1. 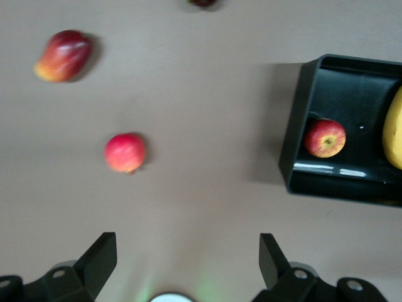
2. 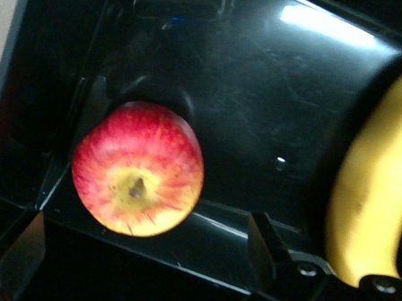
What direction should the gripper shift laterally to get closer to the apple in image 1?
right
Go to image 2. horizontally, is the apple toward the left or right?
left
